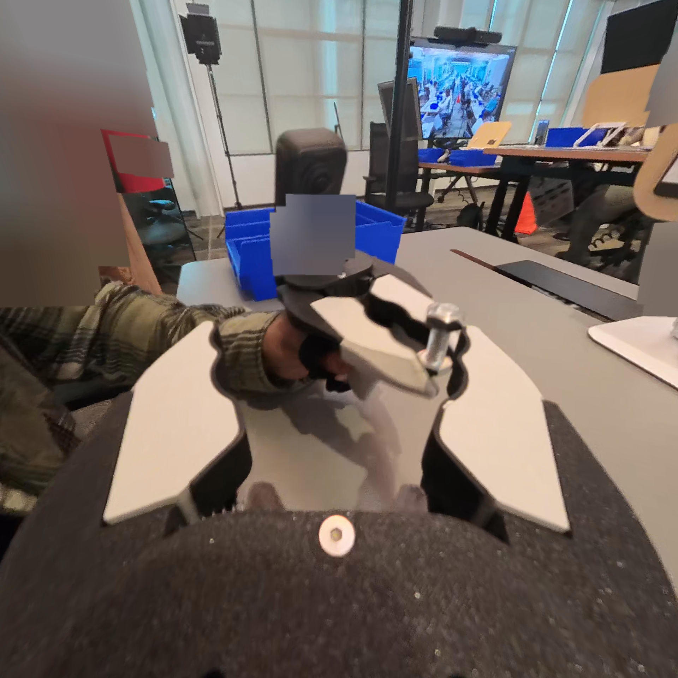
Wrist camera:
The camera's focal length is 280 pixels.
What's the range from the camera to the plaid sleeve at (147, 330), in centimeters? Number only.
30.1
Let me know the depth of pixel (643, 434). Answer in centimeters. Number only.
25.7
Work out how much farther pixel (354, 164) lies from the camera than pixel (33, 327) does. Answer in centimeters. Number only.
446.3
What distance is pixel (397, 134) from the camera at, in centimeters? Number only.
116.4
Looking at this photo, would you say pixel (367, 106) is nearer to the camera than pixel (136, 481)?
No
From the camera, how far is pixel (92, 659), in centimeters? Number only.
3.7
How far is the plaid sleeve at (147, 330) away from pixel (354, 164), in centimeters? Number only.
530.4
